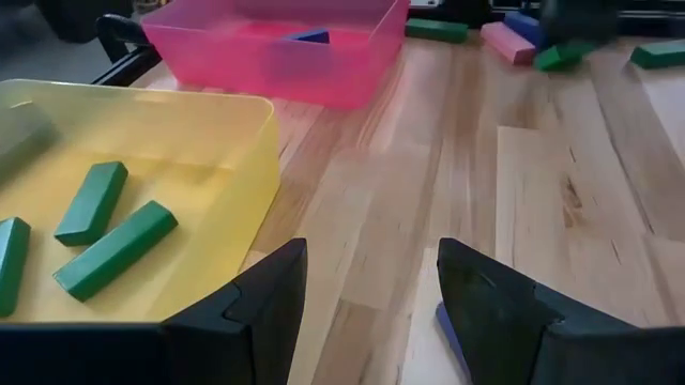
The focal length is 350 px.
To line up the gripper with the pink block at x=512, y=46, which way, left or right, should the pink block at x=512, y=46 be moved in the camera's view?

left

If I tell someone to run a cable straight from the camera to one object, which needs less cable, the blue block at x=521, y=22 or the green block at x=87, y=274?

the green block

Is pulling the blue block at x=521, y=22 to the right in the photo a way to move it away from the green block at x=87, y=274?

yes

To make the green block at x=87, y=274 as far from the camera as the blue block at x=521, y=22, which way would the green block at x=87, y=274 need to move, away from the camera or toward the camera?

away from the camera

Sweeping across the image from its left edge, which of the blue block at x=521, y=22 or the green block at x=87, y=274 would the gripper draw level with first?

the green block

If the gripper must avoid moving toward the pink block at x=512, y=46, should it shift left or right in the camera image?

left

